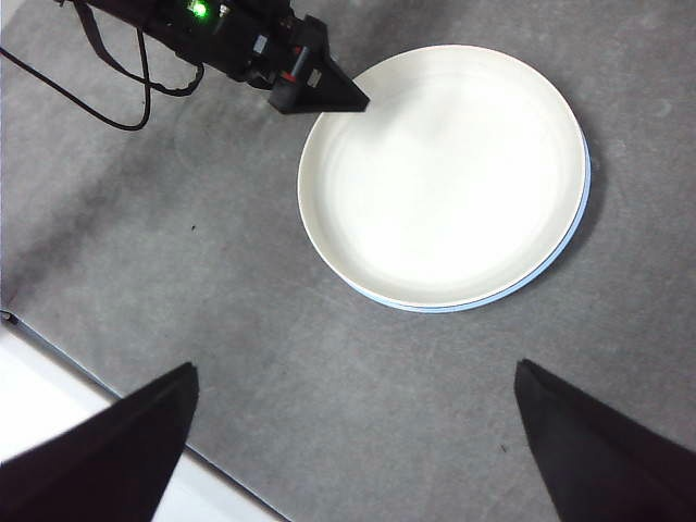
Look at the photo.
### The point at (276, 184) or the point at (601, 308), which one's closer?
point at (601, 308)

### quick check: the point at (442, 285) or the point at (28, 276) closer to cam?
point at (442, 285)

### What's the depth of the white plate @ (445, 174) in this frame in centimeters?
37.7

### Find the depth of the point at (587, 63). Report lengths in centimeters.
37.4

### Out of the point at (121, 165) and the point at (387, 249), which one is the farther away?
point at (121, 165)

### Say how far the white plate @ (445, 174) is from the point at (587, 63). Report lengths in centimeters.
13.6

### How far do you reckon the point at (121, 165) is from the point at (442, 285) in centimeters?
35.7

